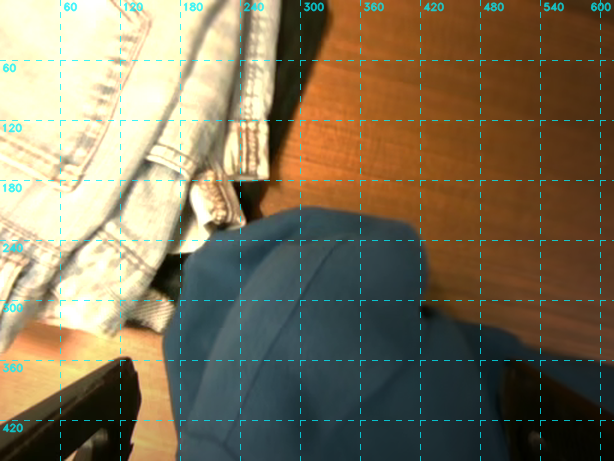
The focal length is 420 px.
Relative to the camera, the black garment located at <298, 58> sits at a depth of 28.5 centimetres.
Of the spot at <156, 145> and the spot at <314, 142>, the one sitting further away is the spot at <314, 142>.
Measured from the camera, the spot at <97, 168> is 22.8 centimetres away.
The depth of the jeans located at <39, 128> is 23.2 centimetres.
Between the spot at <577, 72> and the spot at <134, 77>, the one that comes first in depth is the spot at <134, 77>.
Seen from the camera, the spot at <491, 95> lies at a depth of 29.8 centimetres.
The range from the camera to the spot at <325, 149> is 28.4 centimetres.
